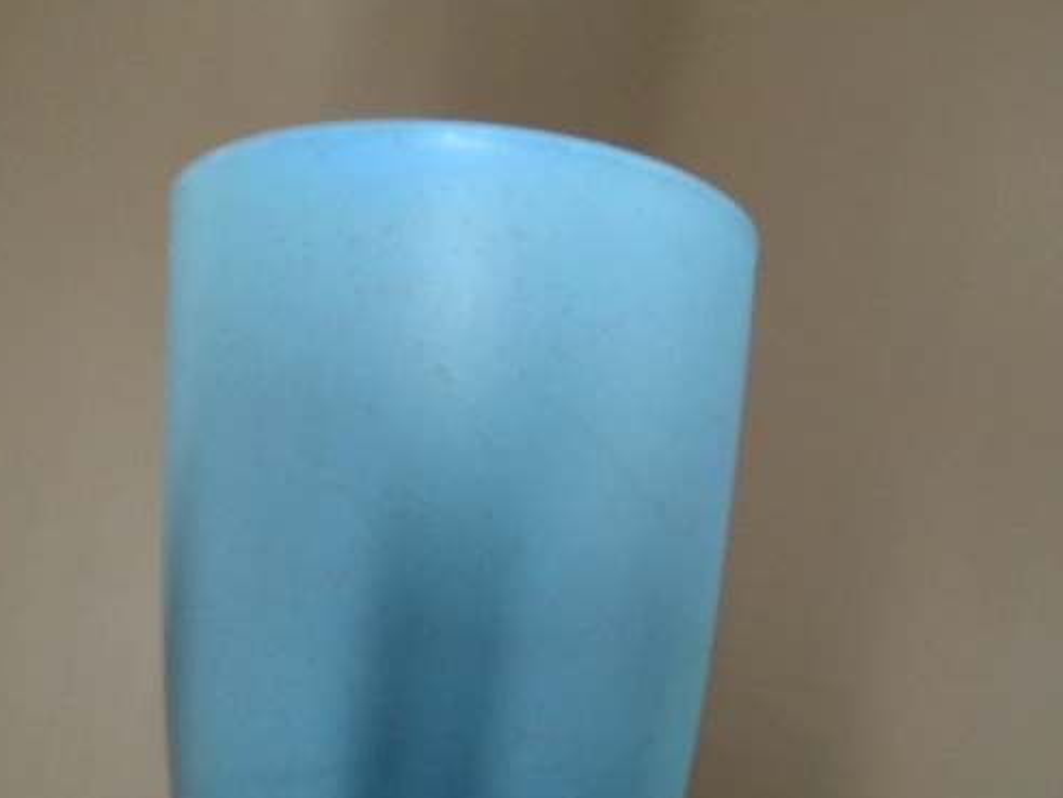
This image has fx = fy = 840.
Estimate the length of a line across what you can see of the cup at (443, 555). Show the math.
Actual size ≈ 6.3 cm
Edge pixels: (165, 550), (722, 561)
Apparent size = sqrt((722 - 165)^2 + (561 - 550)^2) = 557 px
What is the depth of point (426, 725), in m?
0.081
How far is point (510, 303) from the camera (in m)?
0.078
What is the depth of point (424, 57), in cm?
37.5
